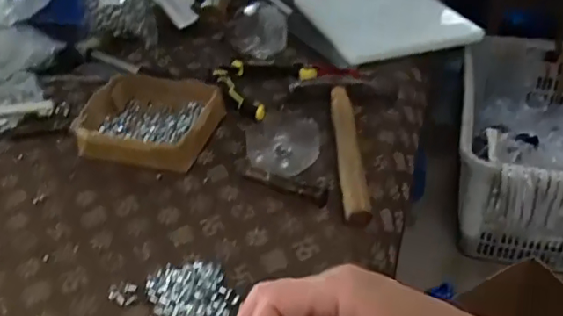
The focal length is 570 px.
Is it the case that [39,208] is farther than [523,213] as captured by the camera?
No

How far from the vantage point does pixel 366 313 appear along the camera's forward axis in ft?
0.978

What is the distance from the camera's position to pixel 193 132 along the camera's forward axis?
23.27 inches

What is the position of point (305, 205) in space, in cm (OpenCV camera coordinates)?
(2.3, 4.6, 54.2)

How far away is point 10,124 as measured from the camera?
652 mm

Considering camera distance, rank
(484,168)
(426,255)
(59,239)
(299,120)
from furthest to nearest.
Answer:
(426,255), (484,168), (299,120), (59,239)

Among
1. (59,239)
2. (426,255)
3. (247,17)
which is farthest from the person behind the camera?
(426,255)

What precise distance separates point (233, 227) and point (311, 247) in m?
0.078

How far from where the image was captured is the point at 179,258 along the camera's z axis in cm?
50.6

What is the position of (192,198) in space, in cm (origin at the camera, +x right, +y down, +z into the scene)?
(-8.8, 4.0, 56.1)

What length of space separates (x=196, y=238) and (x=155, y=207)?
2.64 inches

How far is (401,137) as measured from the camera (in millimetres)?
649

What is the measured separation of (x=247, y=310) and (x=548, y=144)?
4.931 ft

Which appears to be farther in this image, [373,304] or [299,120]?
[299,120]

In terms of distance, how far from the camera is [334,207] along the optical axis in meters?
0.534

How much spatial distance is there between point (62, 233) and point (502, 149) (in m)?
1.243

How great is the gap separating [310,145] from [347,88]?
0.106 metres

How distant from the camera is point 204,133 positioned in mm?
605

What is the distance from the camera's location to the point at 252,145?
0.602 meters

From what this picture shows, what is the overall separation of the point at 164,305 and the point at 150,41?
18.41 inches

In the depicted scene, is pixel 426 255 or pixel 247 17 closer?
pixel 247 17

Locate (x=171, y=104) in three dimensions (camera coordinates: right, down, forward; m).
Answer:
(-0.131, -0.064, 0.680)

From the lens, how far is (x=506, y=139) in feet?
4.829
